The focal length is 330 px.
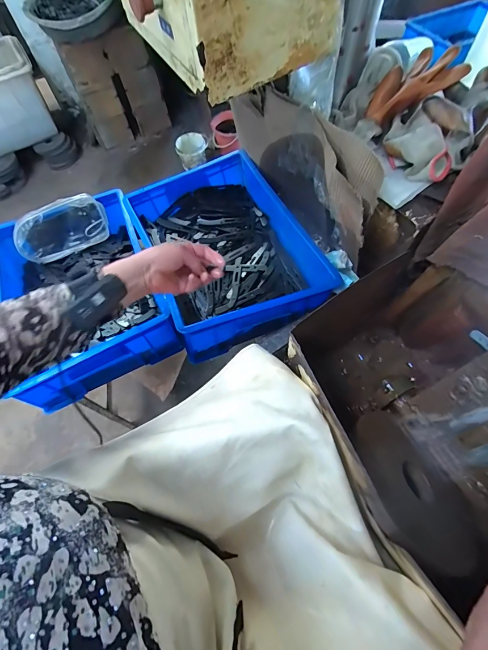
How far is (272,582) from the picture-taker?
0.404 metres

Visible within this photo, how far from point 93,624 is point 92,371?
447mm

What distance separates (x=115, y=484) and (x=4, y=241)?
2.023 feet

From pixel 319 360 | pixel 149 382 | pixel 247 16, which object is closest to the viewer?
pixel 247 16

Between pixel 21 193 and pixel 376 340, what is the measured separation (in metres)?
2.127

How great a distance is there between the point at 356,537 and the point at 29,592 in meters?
0.368

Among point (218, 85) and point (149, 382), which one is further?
point (149, 382)

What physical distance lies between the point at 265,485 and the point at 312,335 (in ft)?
0.951

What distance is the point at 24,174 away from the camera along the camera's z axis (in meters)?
1.792

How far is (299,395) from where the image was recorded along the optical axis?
42.3 cm

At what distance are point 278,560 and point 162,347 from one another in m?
0.369

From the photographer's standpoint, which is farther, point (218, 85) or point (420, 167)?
point (420, 167)

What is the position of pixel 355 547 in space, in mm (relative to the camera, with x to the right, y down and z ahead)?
(133, 267, 422)

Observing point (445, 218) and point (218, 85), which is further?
point (445, 218)

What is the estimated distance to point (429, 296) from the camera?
0.480m

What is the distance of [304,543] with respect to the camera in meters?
0.425

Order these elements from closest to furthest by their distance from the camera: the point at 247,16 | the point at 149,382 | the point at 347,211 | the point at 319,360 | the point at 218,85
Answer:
the point at 247,16
the point at 218,85
the point at 347,211
the point at 319,360
the point at 149,382

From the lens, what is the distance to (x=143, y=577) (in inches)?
11.60

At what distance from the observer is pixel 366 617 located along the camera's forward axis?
35.4cm

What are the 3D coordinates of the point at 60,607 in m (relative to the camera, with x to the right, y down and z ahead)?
(-0.097, 0.148, 0.176)

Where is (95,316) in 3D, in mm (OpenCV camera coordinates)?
(-171, -11, 367)

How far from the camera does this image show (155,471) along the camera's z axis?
0.361 m

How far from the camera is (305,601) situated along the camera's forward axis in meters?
0.381
